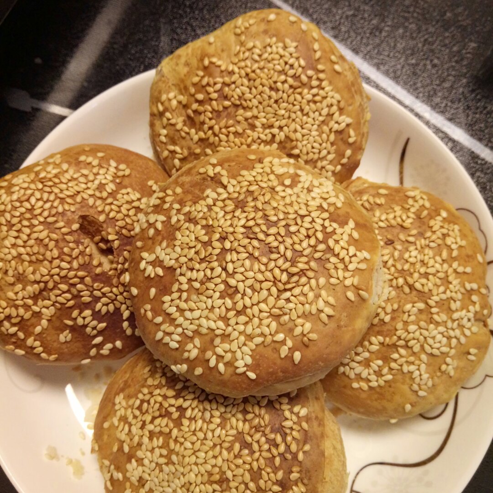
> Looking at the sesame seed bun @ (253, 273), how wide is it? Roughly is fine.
About 0.07 metres.
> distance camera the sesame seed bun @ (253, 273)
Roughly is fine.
About 0.20 metres.
